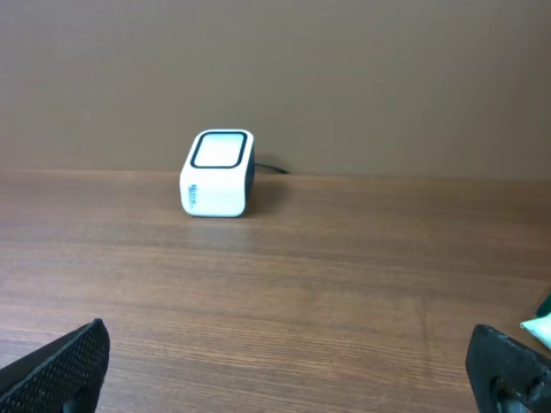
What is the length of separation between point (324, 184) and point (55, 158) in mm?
503

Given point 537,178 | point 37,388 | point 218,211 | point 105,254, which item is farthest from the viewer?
point 537,178

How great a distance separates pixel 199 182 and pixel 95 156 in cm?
30.6

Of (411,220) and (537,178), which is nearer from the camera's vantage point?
(411,220)

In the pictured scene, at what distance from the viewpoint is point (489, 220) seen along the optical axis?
1.542 ft

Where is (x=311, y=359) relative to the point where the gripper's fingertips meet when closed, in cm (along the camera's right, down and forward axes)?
(2.6, 8.9, 20.5)

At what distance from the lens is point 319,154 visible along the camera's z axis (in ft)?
2.006

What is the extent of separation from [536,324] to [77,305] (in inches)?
16.36

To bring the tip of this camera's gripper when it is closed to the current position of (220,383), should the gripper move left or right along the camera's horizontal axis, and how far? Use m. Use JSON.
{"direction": "left", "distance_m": 0.045}

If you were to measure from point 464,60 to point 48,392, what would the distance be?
58.6 centimetres

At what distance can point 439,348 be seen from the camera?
0.302 meters

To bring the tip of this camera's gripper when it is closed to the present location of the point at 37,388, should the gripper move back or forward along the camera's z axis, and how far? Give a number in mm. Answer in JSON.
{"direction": "back", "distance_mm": 25}

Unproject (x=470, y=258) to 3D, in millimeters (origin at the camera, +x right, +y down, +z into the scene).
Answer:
(215, 58, 403)

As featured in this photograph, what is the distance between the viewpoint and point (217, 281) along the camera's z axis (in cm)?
39.3

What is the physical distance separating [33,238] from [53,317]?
0.590ft

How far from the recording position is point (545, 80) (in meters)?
0.504

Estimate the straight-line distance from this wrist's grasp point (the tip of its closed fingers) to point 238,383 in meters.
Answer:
0.218

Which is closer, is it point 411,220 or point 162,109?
point 411,220

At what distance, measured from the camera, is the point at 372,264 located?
404 millimetres

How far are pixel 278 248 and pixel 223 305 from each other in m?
0.106

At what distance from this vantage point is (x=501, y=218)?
1.548 ft

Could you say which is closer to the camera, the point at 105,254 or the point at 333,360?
the point at 333,360

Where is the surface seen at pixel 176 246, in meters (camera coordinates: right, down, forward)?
(-0.120, 0.048, 0.458)

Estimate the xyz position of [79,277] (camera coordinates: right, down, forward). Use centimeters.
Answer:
(-21.4, 7.7, 41.3)

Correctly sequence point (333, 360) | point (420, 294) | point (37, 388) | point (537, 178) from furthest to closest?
1. point (537, 178)
2. point (420, 294)
3. point (333, 360)
4. point (37, 388)

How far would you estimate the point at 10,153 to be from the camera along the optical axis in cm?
71.4

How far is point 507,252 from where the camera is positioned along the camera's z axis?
1.337 ft
